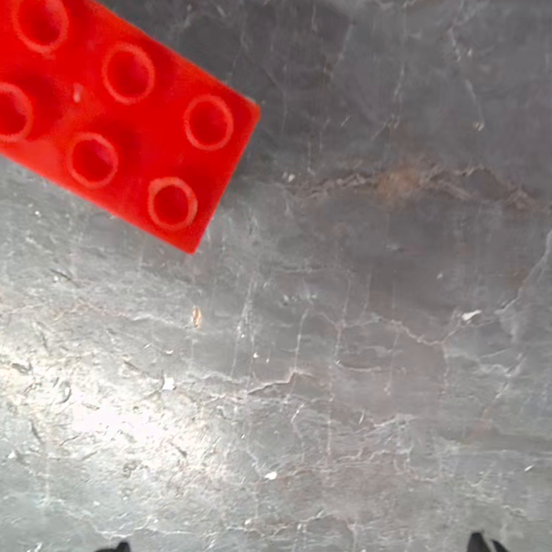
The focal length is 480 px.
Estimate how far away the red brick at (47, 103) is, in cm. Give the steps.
Actual size ≈ 3.2 cm
Opposite edges: (16, 163), (101, 5)
Apparent size = √((101 − 16)² + (163 − 5)²) = 179 px
Depth = focal length × actual size / apparent size = 480 × 3.2 / 179 = 8.6 cm
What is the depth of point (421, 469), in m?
0.20
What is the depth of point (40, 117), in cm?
8.9
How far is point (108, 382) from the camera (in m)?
0.17
